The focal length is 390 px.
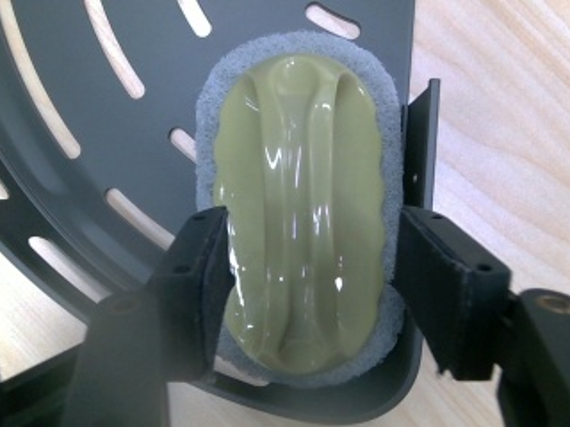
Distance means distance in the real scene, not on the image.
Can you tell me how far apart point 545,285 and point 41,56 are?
24.8 cm

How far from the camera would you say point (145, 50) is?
6.77 inches

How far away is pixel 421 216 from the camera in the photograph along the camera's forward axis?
9.3 cm

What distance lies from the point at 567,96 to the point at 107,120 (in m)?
0.201

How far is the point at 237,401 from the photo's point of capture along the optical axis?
0.131 meters

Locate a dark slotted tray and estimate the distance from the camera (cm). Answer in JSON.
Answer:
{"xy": [36, 107], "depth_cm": 17.5}

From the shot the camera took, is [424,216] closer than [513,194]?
Yes

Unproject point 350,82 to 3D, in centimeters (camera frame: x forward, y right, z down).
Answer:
(11.5, 1.9, -3.9)

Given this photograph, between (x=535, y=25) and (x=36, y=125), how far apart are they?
0.224m

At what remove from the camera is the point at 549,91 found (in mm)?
166

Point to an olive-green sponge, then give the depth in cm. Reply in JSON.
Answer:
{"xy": [307, 221], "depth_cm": 10.4}

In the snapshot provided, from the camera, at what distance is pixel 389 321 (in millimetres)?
143

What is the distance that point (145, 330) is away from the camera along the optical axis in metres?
0.061

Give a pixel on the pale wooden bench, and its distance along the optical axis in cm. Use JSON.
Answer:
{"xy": [545, 116], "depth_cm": 16.6}

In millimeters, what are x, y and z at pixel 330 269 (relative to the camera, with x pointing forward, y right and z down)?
(108, 13, 16)

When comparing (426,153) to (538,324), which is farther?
(426,153)

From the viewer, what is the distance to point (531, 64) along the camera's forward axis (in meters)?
0.165

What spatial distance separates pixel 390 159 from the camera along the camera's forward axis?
0.134m

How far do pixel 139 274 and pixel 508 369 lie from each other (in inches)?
5.93

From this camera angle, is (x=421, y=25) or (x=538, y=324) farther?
(x=421, y=25)
